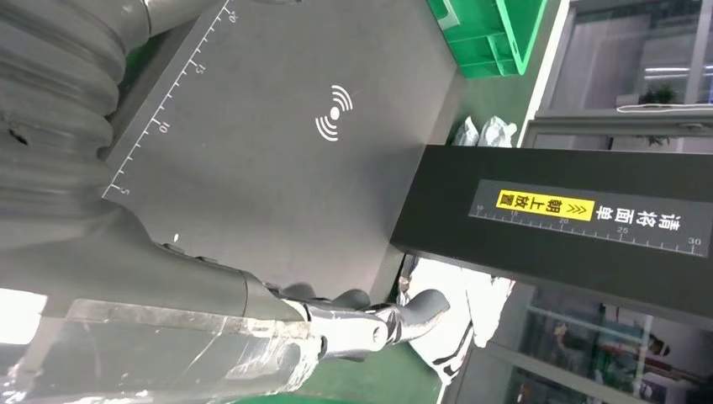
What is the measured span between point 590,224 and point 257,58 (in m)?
0.332

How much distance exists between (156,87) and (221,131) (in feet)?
0.170

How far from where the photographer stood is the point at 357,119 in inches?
15.17

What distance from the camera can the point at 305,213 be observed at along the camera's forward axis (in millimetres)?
345

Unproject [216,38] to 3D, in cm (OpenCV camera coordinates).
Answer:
(-10.4, -12.4, 26.7)

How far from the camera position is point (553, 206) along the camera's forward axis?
36.2 centimetres

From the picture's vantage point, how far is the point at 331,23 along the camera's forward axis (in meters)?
0.350

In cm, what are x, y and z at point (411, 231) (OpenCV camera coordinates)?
(6.6, 3.1, 44.0)

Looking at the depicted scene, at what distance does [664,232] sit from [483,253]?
5.96 inches

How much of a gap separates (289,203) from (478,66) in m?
0.361

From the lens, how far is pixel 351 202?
15.41 inches

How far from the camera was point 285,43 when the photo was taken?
1.025 feet

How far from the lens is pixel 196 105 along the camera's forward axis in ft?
0.851

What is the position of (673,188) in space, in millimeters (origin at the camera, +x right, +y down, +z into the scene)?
(277, -15, 313)

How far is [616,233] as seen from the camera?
12.71 inches

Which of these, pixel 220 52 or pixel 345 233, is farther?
pixel 345 233

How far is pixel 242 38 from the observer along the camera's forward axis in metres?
0.282

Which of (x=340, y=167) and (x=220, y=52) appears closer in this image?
(x=220, y=52)

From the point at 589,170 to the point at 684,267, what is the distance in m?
0.114

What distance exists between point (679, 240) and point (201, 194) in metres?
0.385
